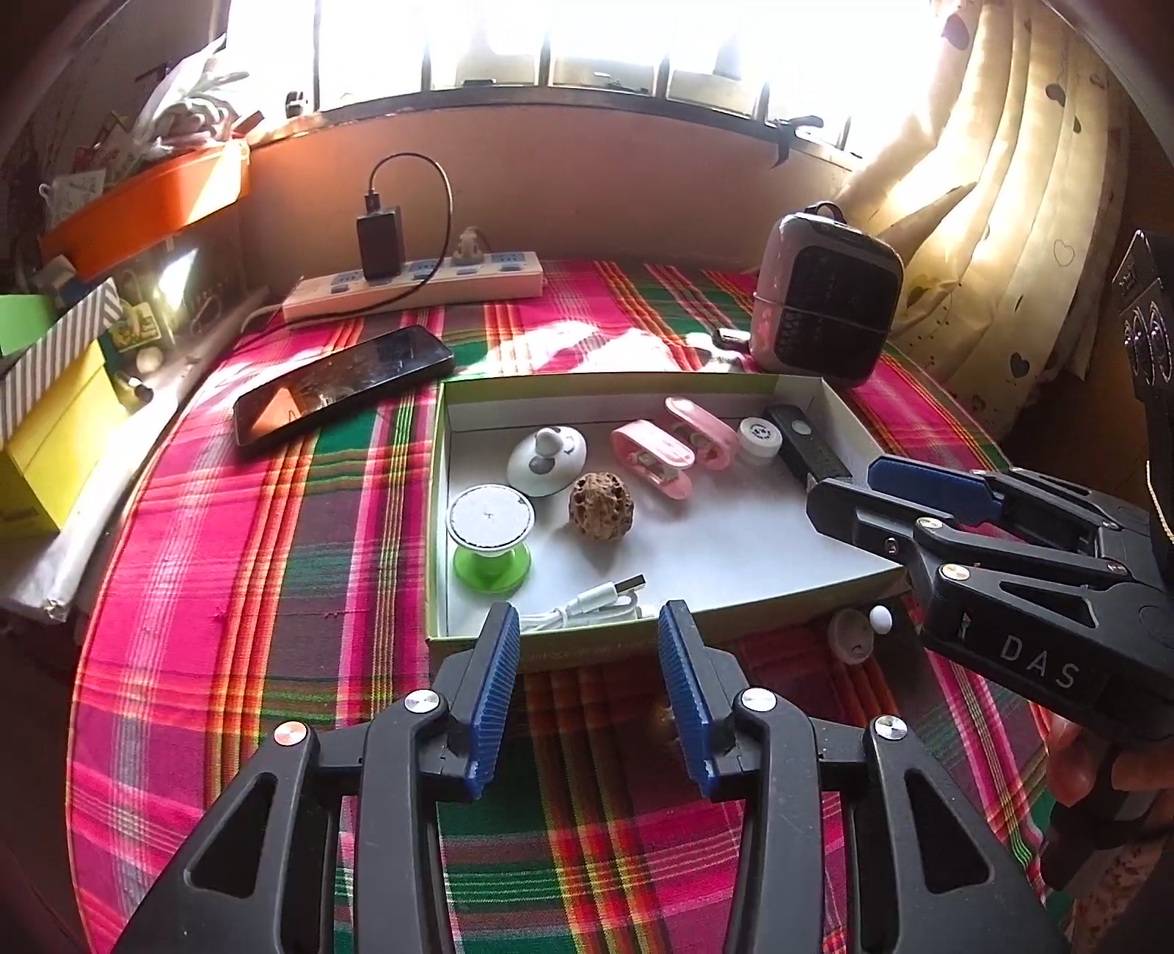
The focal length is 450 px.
- Should someone behind the camera, looking the same way, grab the dark phone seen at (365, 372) with their right or left hand if they want to reach across their body?
A) right
B) left
- A
- If this photo were flipped horizontally, left to right, would the dark phone be on the left or right side of the walnut?
A) left
B) right
- B
